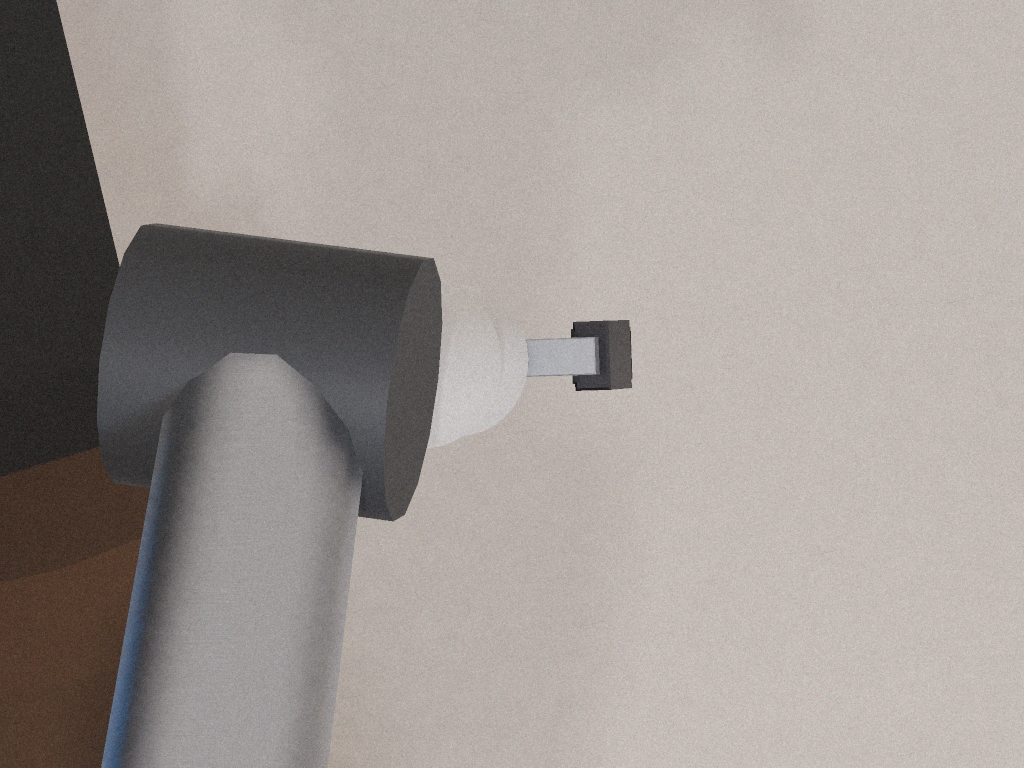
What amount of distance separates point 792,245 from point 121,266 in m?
1.536

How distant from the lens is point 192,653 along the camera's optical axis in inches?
46.82

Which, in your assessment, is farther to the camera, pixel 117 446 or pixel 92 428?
pixel 92 428

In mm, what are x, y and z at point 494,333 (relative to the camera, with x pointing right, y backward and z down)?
(-7, -1457, -19)

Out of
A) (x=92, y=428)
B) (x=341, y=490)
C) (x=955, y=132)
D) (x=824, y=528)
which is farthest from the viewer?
(x=955, y=132)

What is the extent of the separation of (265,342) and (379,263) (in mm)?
50

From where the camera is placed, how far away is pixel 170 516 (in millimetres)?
1242

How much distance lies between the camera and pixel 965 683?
259.1 centimetres

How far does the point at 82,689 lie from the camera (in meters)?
1.640

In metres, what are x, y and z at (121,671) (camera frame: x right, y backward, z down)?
(-0.122, -1.209, 0.090)

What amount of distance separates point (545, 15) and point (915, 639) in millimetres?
608

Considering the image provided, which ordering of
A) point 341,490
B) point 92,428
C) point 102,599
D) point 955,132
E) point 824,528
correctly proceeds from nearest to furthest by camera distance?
1. point 341,490
2. point 102,599
3. point 92,428
4. point 824,528
5. point 955,132

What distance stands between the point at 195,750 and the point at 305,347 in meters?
0.177

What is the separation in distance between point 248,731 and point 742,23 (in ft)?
5.940

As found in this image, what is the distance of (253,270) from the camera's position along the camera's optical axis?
130.1 centimetres

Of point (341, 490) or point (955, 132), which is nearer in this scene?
point (341, 490)

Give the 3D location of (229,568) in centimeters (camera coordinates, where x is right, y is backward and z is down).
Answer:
(-8.8, -121.5, 5.8)

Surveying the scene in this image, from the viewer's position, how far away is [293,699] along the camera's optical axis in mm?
1189

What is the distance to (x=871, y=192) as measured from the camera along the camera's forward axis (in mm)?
2826

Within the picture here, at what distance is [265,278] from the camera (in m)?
1.299

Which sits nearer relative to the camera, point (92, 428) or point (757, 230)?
point (92, 428)

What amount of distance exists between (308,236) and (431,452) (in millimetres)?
213

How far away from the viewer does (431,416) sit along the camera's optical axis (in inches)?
53.75
